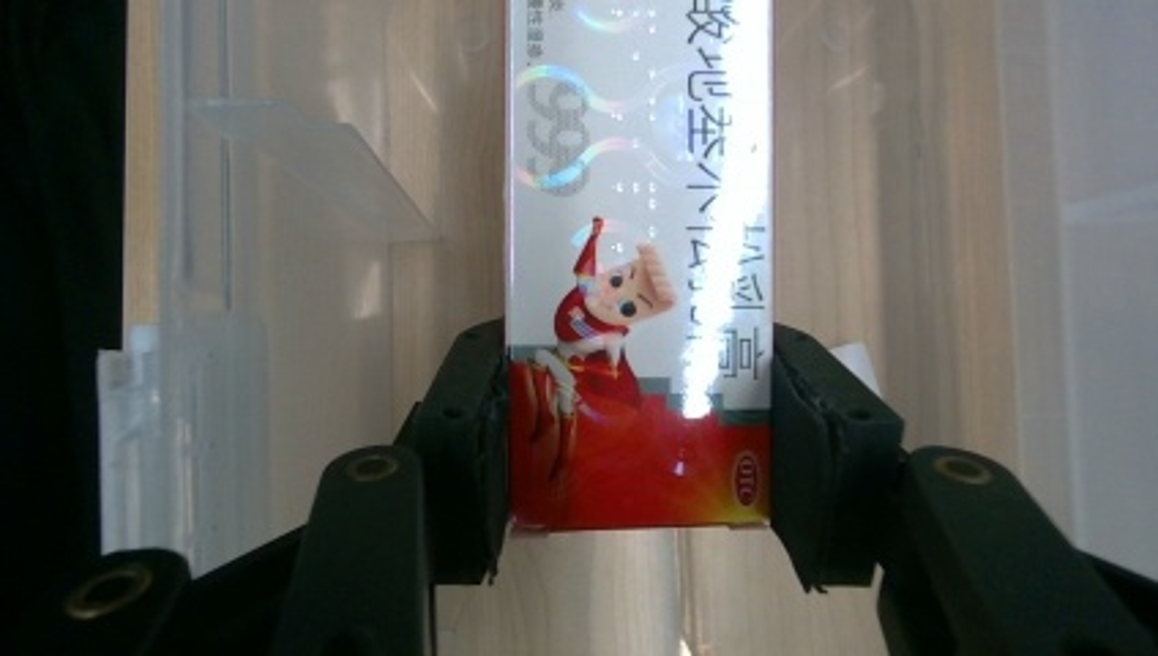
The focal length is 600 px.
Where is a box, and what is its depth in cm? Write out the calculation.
Position in the image: (640, 75)
Edge pixels: (509, 265), (771, 265)
Apparent size = 771 - 509 = 262 px
Real size ≈ 3.9 cm
Distance = focal length · real size / apparent size = 600 · 3.9 / 262 = 8.9 cm
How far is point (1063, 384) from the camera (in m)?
0.201
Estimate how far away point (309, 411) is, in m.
0.184
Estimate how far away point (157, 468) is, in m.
0.180
